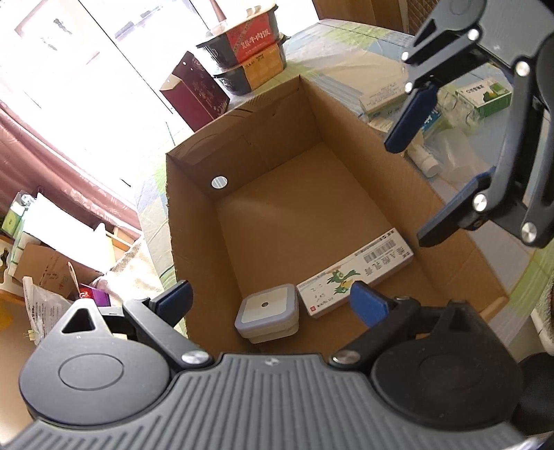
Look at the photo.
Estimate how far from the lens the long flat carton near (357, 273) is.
25.0 centimetres
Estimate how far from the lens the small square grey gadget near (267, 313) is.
24.0 centimetres
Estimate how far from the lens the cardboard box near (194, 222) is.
29.7 centimetres
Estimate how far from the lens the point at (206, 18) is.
116.8 centimetres
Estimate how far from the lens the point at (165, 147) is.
57.5 centimetres
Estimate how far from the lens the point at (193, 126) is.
51.6 centimetres
